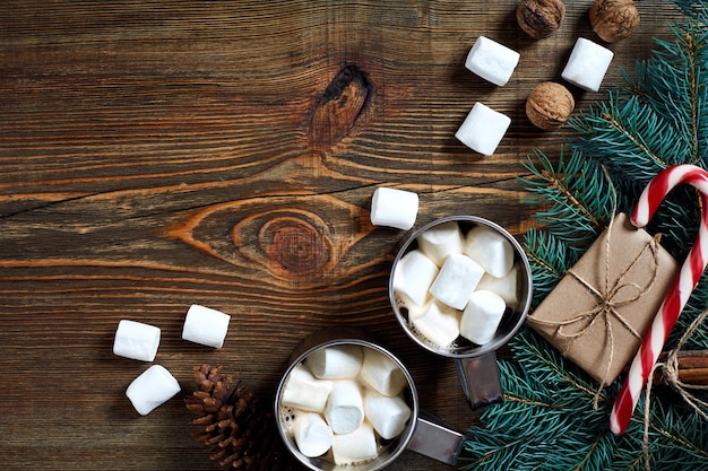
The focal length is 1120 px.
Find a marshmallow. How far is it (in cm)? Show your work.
Location: (414, 276)
Opposite edges: (413, 302), (416, 250)
Apparent span = sqrt((416 - 413)^2 + (302 - 250)^2) = 52 px
Physical span ≈ 2.9 cm
Depth = focal length * physical span / apparent span = 1120 * 2.9 / 52 = 62.5 cm
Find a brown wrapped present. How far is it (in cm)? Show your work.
Location: (607, 299)
Opposite edges: (571, 358), (648, 234)
Apparent span = sqrt((648 - 571)^2 + (358 - 234)^2) = 146 px
Physical span ≈ 8.3 cm
Depth = focal length * physical span / apparent span = 1120 * 8.3 / 146 = 63.7 cm
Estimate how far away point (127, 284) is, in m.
0.68
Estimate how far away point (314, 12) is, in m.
0.67
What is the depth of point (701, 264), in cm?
62.2
